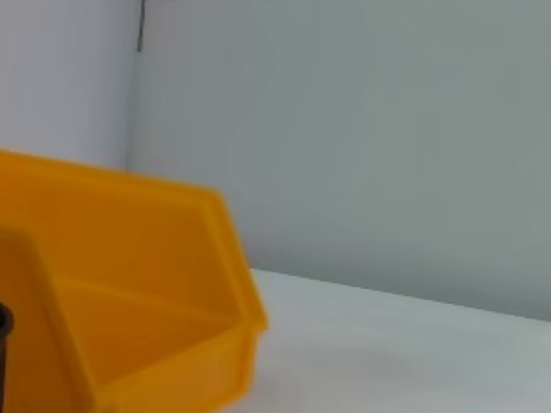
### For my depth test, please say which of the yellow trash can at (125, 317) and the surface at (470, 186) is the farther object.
The surface at (470, 186).

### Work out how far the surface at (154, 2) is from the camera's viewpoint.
Approximately 93.9 cm.

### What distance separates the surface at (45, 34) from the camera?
Approximately 79.1 cm.

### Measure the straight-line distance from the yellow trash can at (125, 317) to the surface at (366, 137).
Approximately 36.9 cm.

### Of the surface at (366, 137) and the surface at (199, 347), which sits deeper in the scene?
The surface at (366, 137).

